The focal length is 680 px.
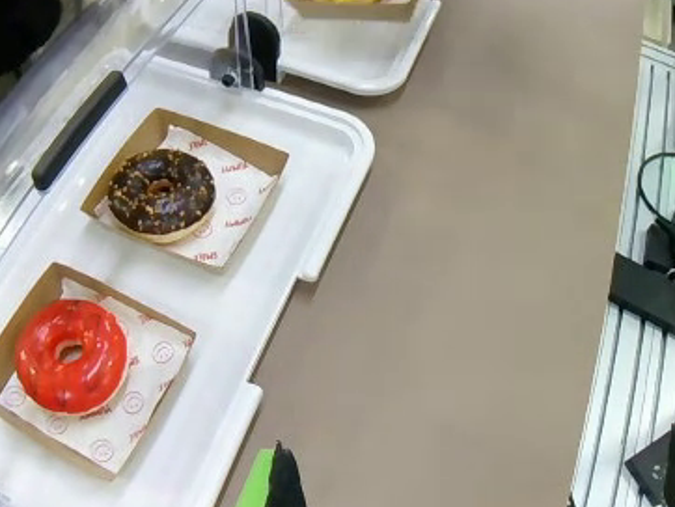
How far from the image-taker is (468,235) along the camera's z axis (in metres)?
0.607

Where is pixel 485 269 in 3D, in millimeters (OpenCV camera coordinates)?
(131, 14, 589)

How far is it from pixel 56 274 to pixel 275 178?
0.688ft

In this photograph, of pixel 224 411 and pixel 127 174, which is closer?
pixel 224 411

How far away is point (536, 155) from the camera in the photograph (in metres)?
0.663

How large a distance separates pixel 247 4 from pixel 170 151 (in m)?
0.159

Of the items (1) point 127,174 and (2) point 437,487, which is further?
(1) point 127,174

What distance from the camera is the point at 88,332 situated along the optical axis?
49.0cm

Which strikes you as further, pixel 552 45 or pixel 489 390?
pixel 552 45

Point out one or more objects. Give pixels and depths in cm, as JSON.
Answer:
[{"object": "matte brown table", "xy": [463, 166], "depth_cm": 64.8}]

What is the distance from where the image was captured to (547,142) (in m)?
0.674

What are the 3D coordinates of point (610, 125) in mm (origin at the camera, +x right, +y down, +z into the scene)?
(299, -142, 693)

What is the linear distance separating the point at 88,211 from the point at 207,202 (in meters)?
0.105

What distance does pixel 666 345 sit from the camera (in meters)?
0.721

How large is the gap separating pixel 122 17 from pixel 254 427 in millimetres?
322

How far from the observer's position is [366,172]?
606mm

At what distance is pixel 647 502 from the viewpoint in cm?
61.8

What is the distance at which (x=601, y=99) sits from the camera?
0.715 metres
